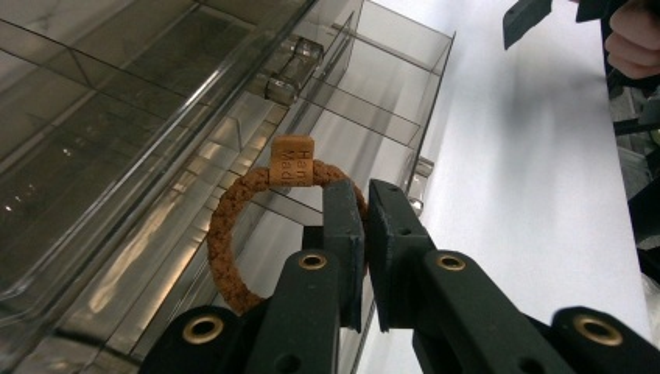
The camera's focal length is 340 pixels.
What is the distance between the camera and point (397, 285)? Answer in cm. Roughly 7.9 cm from the viewpoint.
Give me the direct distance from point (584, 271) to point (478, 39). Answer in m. About 0.225 m apart.
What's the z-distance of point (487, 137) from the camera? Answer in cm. The camera is 25.8 cm from point (487, 137).
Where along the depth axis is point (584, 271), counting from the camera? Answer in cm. Somewhere near 21.1 cm.
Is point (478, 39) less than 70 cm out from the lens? Yes
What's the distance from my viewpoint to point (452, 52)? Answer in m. Point (452, 52) sits about 0.305 m away.
